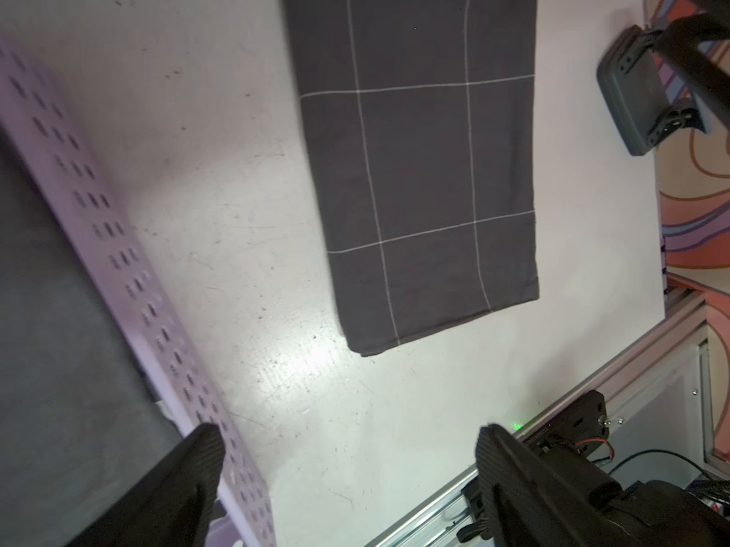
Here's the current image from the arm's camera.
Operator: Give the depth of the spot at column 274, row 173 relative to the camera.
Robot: It's 20.4 cm away.
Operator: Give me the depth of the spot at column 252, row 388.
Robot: 22.6 cm.
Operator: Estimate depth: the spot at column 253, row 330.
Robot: 21.8 cm, roughly.
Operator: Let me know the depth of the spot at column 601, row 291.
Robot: 35.4 cm.
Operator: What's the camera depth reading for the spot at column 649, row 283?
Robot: The spot at column 649, row 283 sits about 38.4 cm away.
